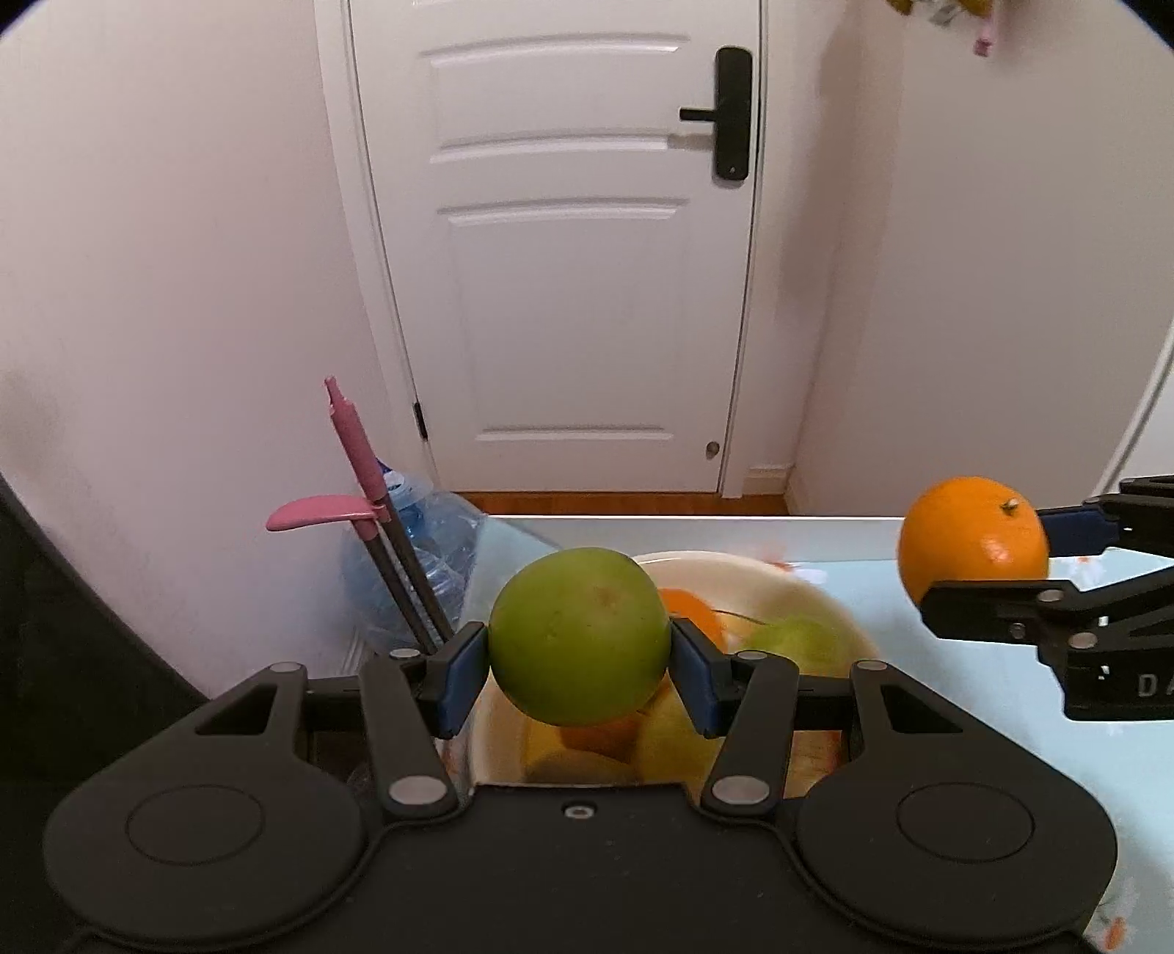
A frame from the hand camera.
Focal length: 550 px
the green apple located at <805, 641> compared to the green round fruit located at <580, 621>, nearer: the green round fruit
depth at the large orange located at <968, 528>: 13.7 cm
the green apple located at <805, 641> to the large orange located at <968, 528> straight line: 10.0 cm
